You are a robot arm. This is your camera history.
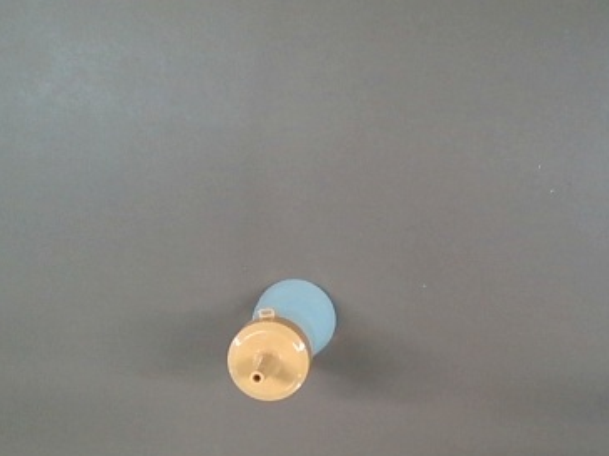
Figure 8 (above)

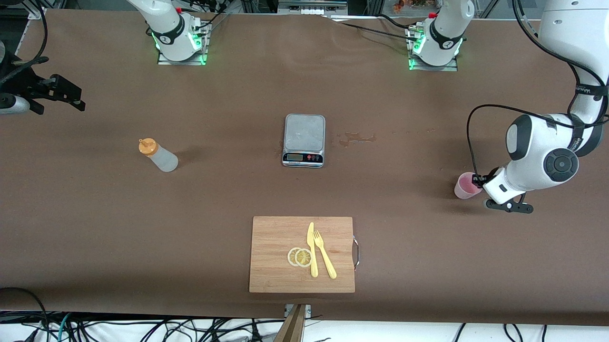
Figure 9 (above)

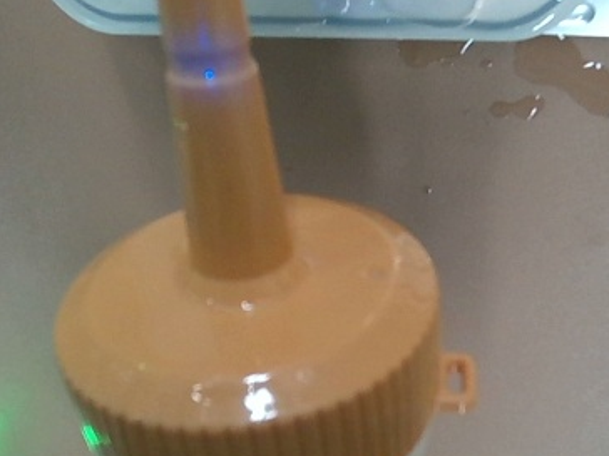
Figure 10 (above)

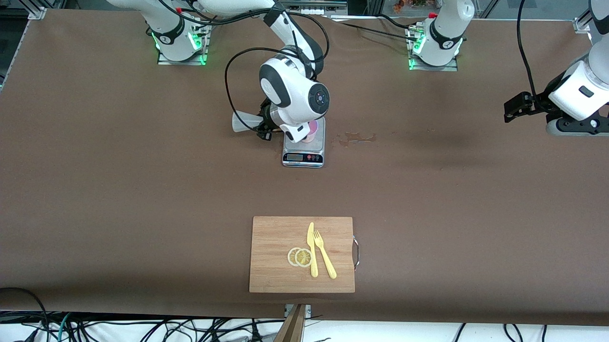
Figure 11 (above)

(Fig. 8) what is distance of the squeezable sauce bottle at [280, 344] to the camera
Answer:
41.1 centimetres.
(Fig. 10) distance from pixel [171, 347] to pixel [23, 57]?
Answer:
21.6 centimetres.
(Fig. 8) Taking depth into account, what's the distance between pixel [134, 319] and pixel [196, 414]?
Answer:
10.3 centimetres.
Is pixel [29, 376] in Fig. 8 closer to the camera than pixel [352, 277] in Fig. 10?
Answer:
No.
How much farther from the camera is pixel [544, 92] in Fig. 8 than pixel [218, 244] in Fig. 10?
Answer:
45.8 centimetres.
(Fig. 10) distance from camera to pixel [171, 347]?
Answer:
7.4 centimetres.
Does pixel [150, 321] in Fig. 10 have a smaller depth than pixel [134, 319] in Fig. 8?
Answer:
Yes.
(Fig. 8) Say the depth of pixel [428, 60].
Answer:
54.9 centimetres.
